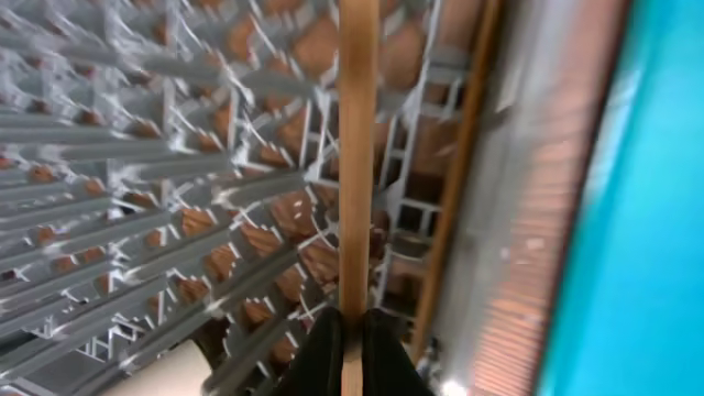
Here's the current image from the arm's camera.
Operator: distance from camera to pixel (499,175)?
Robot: Approximately 204 mm.
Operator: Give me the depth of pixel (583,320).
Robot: Estimated at 203 mm.
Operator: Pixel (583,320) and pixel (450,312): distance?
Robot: I get 74 mm.
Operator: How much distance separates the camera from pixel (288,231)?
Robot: Maybe 250 mm.
